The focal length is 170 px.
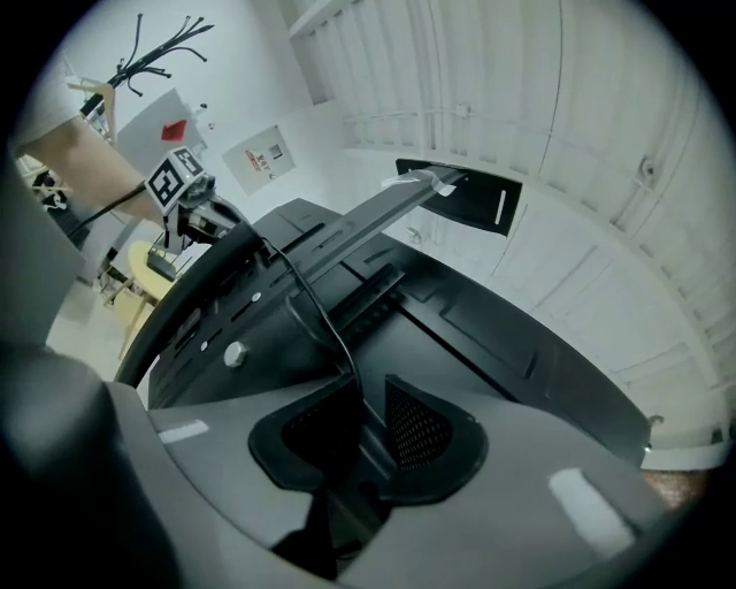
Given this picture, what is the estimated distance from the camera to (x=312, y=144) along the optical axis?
1.447 m

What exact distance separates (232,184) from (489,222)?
1.939 meters

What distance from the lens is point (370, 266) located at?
0.287 m

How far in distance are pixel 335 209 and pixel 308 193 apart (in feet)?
1.741

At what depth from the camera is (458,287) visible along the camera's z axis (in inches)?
9.51

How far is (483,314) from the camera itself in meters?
0.204

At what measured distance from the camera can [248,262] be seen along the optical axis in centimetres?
22.2

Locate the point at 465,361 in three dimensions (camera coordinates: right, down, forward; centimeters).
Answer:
(10.2, 7.8, 16.7)

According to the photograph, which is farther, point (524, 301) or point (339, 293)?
point (524, 301)

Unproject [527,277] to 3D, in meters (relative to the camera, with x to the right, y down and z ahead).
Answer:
(1.403, -0.114, 1.242)

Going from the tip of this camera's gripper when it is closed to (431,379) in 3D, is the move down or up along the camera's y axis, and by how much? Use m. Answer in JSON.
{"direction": "down", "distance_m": 0.038}

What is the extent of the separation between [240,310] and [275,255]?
12.0 cm

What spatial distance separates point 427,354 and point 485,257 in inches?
68.68

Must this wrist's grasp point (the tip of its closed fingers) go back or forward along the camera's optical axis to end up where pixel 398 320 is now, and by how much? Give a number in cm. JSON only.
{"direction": "forward", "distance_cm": 10.8}

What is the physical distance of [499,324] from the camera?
0.190 m

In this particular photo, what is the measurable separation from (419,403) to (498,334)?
0.574ft

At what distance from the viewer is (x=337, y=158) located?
172.2cm

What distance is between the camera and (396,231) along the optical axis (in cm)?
240.8

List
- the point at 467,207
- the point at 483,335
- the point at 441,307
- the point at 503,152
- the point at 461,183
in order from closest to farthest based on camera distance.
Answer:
the point at 483,335
the point at 441,307
the point at 461,183
the point at 467,207
the point at 503,152

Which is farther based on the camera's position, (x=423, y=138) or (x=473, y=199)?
(x=423, y=138)

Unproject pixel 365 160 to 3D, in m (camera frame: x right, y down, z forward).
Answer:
(-0.066, -1.380, 1.581)

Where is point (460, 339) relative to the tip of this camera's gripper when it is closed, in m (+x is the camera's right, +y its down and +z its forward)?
(0.111, 0.005, 0.078)

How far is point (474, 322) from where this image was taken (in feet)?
0.648

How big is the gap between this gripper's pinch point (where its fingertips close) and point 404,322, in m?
0.116

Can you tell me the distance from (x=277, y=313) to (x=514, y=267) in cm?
181.5

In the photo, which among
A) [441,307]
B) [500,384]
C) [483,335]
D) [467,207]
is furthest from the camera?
[467,207]

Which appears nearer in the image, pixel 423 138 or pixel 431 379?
pixel 431 379
